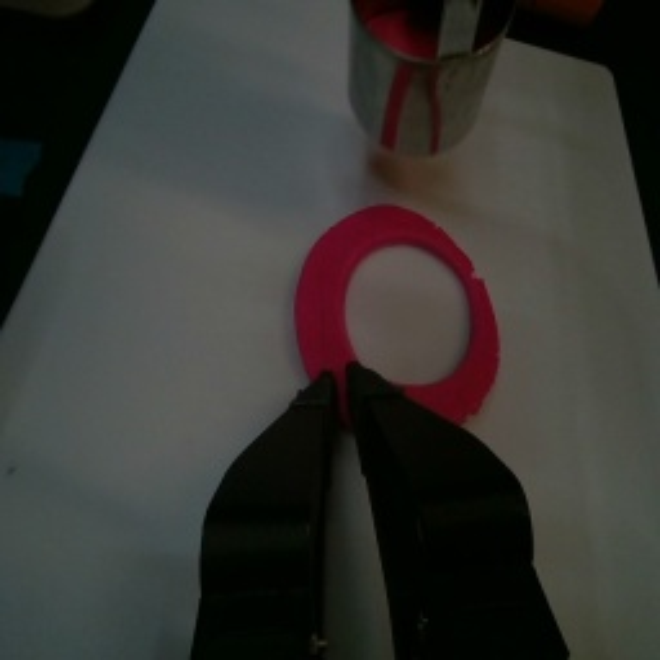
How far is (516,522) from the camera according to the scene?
72mm

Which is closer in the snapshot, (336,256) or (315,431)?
(315,431)

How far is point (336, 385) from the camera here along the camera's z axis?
14.4 cm

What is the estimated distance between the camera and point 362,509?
0.448 feet

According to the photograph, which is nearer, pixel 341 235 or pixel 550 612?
pixel 550 612

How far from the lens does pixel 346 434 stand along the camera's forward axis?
0.473 feet

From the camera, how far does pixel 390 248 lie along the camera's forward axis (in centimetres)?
17.5

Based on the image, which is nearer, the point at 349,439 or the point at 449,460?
the point at 449,460

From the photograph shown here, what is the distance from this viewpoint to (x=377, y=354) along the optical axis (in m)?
0.158

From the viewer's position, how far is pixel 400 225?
0.174 m

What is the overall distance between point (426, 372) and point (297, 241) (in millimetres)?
68

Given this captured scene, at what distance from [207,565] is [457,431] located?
0.058 meters

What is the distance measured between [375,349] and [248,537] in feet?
0.316

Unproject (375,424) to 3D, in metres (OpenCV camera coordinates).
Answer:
(0.011, 0.017, 0.104)

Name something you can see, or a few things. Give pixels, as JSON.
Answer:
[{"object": "white cutting board", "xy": [155, 259]}, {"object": "pink dough ring", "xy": [390, 310]}]

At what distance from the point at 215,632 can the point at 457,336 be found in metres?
0.127

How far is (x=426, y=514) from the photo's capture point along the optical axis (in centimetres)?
7.2

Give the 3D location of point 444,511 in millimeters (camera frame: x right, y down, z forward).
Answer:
(20, 24, 72)
